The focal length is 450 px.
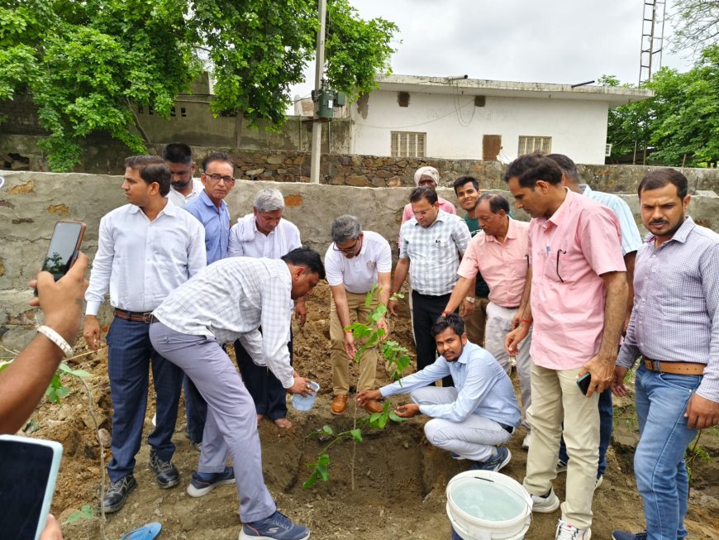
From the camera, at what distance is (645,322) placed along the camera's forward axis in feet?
7.00

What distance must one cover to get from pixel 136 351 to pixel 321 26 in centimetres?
852

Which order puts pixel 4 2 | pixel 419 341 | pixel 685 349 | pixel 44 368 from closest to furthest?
pixel 44 368
pixel 685 349
pixel 419 341
pixel 4 2

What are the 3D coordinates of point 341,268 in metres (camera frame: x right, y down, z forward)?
(-0.14, -0.01, 3.59)

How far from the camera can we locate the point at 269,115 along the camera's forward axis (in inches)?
444

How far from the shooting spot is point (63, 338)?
1137 millimetres

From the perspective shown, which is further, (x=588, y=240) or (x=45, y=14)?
(x=45, y=14)

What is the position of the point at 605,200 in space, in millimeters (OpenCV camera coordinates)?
(1504, -425, 2771)

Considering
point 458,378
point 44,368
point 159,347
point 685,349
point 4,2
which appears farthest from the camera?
point 4,2

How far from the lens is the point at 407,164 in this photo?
10.8 metres

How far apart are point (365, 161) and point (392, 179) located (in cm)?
74

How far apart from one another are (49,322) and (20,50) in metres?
10.4

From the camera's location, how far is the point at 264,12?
1009 cm

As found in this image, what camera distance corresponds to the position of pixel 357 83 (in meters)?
12.6

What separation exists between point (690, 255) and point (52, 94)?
11003 mm

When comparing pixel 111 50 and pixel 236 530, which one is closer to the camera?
pixel 236 530

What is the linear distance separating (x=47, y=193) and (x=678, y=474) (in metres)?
4.95

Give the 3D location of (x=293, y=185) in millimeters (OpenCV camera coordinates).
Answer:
(-648, -831, 4469)

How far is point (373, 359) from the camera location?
364 cm

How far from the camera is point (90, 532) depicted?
2.48 m

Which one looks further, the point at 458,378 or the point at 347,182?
the point at 347,182

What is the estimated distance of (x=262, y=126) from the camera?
12.5 metres

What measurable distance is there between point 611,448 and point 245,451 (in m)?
2.65
